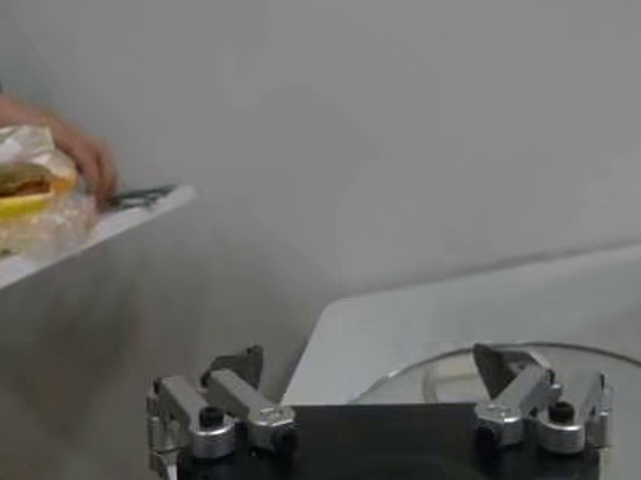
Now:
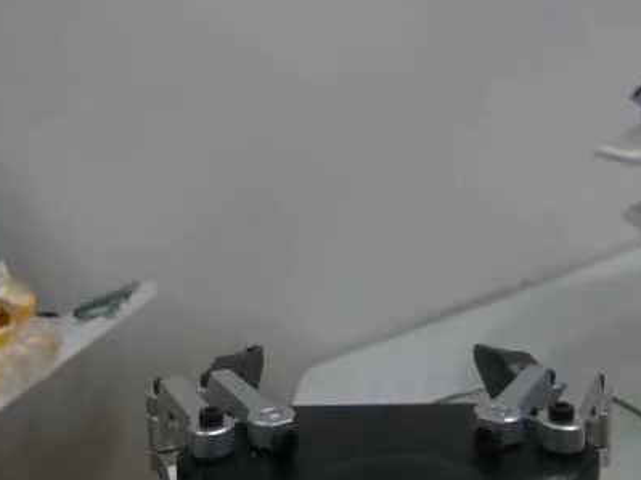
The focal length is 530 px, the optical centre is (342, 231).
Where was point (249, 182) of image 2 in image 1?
[303, 99]
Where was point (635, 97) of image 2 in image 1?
out of view
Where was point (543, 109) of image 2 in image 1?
[629, 67]
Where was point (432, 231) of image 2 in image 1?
[484, 181]
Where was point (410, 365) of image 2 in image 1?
[440, 310]
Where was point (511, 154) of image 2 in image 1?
[584, 111]
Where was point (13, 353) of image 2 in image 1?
[50, 221]
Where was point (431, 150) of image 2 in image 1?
[499, 93]
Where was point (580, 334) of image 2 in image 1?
[627, 306]
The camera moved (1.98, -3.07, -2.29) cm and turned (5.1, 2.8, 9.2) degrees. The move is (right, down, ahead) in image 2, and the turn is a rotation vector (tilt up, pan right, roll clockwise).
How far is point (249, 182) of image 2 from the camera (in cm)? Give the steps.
Match in image 1: (303, 99)
Lens distortion: small
With the camera's turn undone = (303, 99) rotated by (-5.1, -2.8, -9.2) degrees = (261, 157)
Disparity in y = 157 - 182 = -25 px
Pixels from centre = 157 - 231 = -74 px
Depth = (focal length * move down - pixels from centre * move ahead) / disparity = (530 * (-3.07) - (-74) * (-2.29)) / (-25) = (-1627.1 - 169.46) / (-25) = -1796.56 / (-25) = 71.9 cm
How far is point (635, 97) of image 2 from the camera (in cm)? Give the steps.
Match in image 1: out of view, so can't triangulate
Depth by eye ~ 40.8 cm
